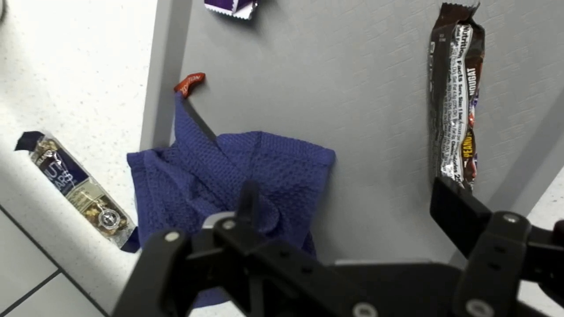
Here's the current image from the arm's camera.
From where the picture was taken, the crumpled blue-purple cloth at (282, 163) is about 25.6 centimetres away.
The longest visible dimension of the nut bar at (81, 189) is 14.4 centimetres.
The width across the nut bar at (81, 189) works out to 3.3 centimetres.
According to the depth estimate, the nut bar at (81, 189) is 32.6 centimetres from the camera.
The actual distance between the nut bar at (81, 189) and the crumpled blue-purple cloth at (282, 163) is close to 21.8 centimetres.
